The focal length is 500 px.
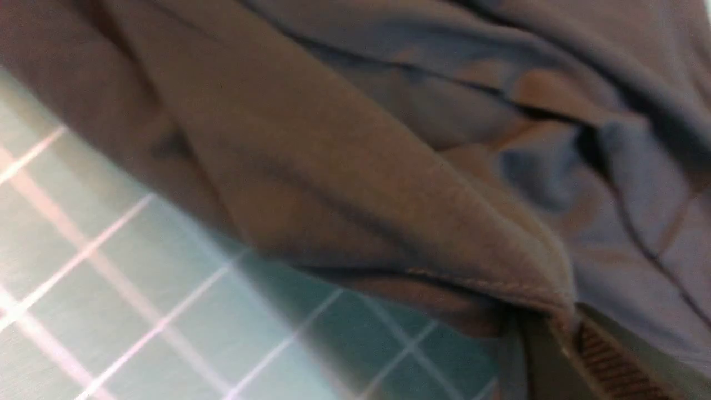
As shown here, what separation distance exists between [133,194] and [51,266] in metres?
0.048

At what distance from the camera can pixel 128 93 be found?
0.199m

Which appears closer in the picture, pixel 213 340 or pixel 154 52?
pixel 154 52

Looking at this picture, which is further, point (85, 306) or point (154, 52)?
point (85, 306)

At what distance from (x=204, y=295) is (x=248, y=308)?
0.071ft

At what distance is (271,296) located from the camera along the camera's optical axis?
251 millimetres

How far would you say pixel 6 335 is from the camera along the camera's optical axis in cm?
22.7

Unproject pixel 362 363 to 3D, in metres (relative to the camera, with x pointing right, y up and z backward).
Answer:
(-0.002, -0.081, -0.263)

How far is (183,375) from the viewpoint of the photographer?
0.798 feet

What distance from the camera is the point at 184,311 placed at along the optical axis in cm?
24.2

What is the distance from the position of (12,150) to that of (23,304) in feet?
0.227

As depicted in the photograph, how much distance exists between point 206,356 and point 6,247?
0.101 m

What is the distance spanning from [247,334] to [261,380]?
0.079 ft

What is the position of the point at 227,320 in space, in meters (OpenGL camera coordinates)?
(-0.068, -0.054, -0.247)

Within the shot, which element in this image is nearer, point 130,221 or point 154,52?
point 154,52

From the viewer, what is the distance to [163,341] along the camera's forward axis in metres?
0.241

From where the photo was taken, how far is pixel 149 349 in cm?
24.0

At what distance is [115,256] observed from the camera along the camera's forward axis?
23.5cm

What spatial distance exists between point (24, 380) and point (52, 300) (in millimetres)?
39

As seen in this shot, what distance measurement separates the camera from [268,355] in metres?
0.252

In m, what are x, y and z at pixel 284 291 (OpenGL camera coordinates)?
(-0.041, -0.041, -0.252)
